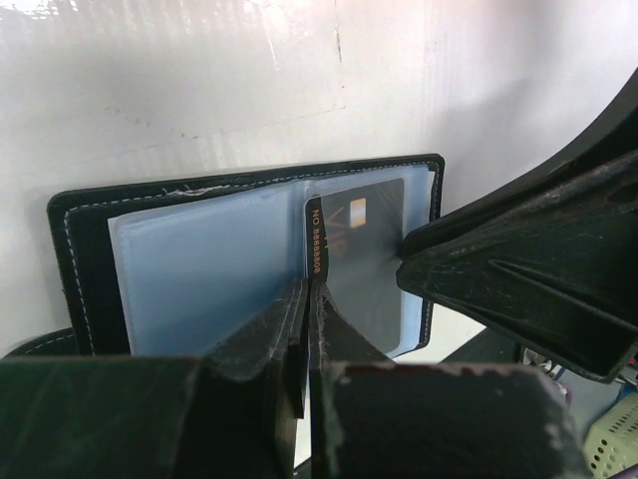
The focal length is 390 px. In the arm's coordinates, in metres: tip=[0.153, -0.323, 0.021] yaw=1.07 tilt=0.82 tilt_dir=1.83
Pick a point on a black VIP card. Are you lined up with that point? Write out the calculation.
Black VIP card: pixel (353, 225)
Spot straight below the gripper: (302, 280)
Error right in the image ~ 0.024 m
Error up in the image ~ 0.018 m
Image right, in the arm's axes = (cos(yaw), sin(yaw)) = (cos(1.07), sin(1.07)) = (0.480, 0.877)
Image up, in the arm's axes = (-sin(yaw), cos(yaw)) = (-0.877, 0.480)
Move = error right * image right + error up * image up = 0.024 * (0.480, 0.877) + 0.018 * (-0.877, 0.480) = (-0.004, 0.030) m
New position = tip + move = (0.153, -0.323) + (-0.004, 0.030) = (0.149, -0.293) m
Length of the move = sqrt((-0.004)**2 + 0.030**2) = 0.030 m
Lined up (within 0.02 m)? 0.030 >= 0.02, so no
